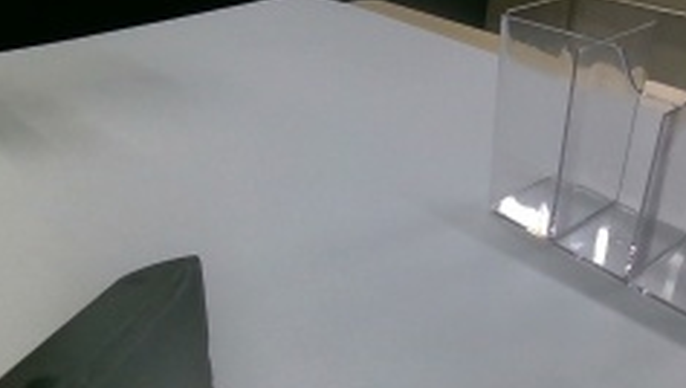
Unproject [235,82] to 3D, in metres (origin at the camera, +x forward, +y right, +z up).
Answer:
(0.504, -0.080, 0.085)

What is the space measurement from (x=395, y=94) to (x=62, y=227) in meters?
0.241

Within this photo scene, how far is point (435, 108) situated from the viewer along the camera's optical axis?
0.442 m

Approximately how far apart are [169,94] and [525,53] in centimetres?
29.9

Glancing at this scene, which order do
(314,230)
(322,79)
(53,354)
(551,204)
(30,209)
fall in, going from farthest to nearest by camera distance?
(322,79) > (30,209) > (314,230) > (551,204) > (53,354)

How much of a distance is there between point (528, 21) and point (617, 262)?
0.360 ft

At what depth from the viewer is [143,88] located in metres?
0.500

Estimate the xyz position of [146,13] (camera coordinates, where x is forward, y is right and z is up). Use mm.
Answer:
(1123, -326, 301)

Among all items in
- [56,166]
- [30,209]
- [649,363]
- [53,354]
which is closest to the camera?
[53,354]

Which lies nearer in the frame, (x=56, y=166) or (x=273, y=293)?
(x=273, y=293)

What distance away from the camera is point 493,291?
0.267 metres

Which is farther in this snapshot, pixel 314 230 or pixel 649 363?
pixel 314 230

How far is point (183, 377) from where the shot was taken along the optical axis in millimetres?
78

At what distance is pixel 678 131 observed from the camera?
0.723 feet

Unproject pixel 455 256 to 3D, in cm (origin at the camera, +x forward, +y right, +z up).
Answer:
(29.1, 5.3, -2.9)

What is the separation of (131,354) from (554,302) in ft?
0.735

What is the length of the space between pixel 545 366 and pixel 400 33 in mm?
424

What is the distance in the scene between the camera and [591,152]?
0.255 m

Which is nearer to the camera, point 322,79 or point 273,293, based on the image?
point 273,293

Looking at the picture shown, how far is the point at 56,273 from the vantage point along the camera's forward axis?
30.2 cm

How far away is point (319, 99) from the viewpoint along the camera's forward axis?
46.6 cm

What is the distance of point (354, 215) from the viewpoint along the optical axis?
327mm

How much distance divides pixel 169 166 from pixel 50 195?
0.065 metres
